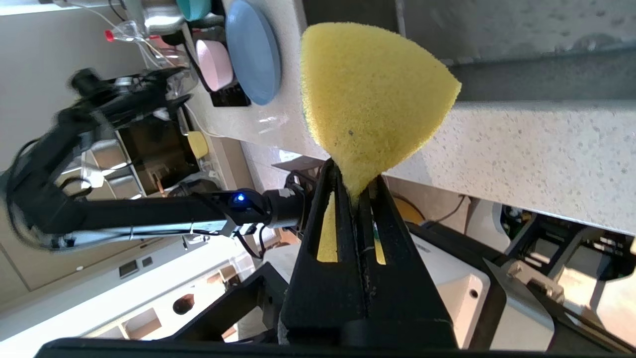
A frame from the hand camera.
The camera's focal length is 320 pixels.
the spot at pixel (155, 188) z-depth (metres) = 1.44
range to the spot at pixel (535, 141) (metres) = 0.28
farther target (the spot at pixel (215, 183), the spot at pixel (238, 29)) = spot at pixel (215, 183)
